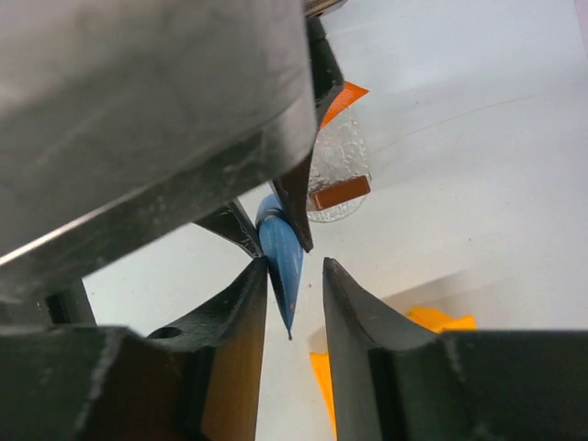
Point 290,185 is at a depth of 13.9 cm.
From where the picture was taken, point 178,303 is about 41.7 cm away.
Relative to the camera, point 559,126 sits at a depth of 47.5 cm.
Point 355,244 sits 44.2 cm from the camera.
